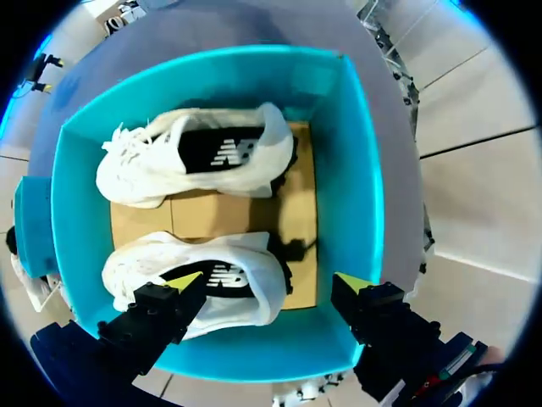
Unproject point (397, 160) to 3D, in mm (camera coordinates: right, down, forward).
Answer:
(231, -85, 256)

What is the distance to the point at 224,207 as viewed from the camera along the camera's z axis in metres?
0.24

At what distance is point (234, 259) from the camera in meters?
0.15

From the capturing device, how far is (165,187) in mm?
158

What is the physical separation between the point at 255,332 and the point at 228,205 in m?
0.17

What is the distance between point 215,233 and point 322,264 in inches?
6.00

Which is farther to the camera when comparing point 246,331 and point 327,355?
point 246,331

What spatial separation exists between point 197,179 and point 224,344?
0.614 feet

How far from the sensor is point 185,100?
0.16m

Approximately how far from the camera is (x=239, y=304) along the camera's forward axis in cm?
18.4

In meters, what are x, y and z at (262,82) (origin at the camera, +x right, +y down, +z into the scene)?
(-0.007, -0.127, 0.150)

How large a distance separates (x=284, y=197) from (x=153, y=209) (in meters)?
0.20

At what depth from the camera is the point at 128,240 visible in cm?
23.2

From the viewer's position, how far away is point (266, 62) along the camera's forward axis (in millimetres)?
119

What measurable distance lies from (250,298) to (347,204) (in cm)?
15.1

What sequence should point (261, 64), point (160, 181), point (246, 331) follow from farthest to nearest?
point (246, 331) → point (160, 181) → point (261, 64)

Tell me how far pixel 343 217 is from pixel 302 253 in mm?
100

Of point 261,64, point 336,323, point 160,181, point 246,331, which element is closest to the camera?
point 261,64

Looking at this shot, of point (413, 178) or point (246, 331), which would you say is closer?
point (246, 331)

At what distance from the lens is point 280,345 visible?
6.38 inches

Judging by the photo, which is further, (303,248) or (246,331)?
(303,248)

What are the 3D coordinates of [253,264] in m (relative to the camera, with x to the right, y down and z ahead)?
(-0.014, 0.049, 0.147)

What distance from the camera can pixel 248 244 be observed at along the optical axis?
0.21m
